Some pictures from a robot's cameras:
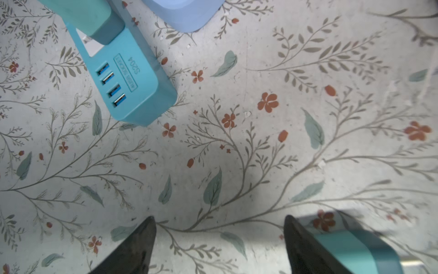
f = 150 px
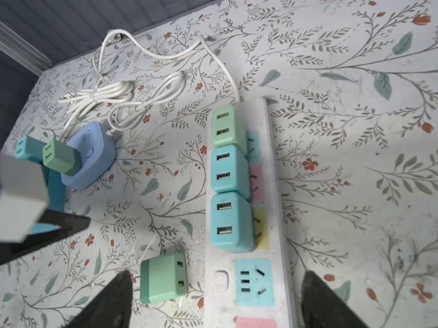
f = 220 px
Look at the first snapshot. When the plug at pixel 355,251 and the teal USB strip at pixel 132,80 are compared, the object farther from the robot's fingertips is the teal USB strip.
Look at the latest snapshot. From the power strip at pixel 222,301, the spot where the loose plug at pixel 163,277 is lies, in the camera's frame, 6.0 cm to the left, 0.3 cm up and 3.4 cm forward.
